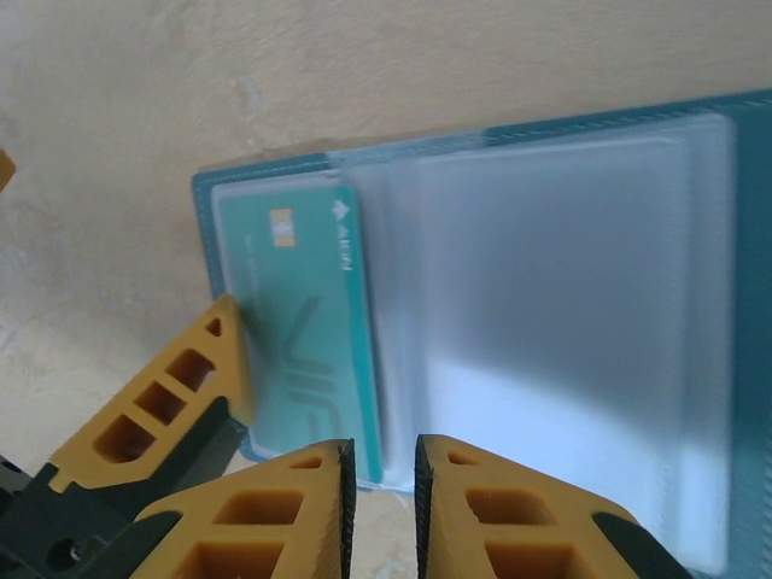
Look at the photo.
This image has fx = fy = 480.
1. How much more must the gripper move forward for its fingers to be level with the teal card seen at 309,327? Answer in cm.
5.3cm.
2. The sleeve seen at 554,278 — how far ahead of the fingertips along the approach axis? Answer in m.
0.027m.
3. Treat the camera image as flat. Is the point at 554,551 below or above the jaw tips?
Below.
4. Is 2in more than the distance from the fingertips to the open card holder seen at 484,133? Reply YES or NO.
NO.
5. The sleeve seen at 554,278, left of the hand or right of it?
Right.
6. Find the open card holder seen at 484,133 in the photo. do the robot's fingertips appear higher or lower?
Lower.
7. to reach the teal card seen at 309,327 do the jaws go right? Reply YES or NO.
NO.
